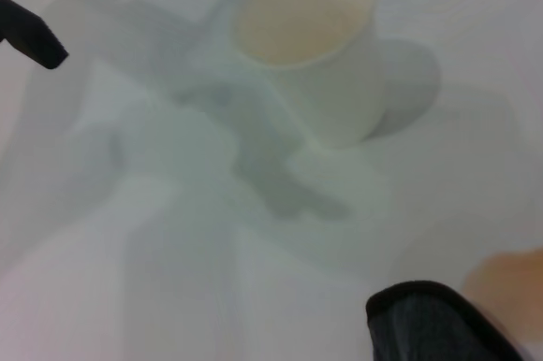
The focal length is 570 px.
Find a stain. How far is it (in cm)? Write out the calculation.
Pixel: (515, 287)
Endpoints: (513, 253), (513, 338)
Size in the image = 338 - 253 = 85 px
True size ≈ 3.9 cm
Distance from the camera = focal length × true size / size in the image = 570 × 3.9 / 85 = 26.2 cm
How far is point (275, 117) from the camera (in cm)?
36.7
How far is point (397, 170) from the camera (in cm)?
31.4
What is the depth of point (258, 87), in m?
0.387
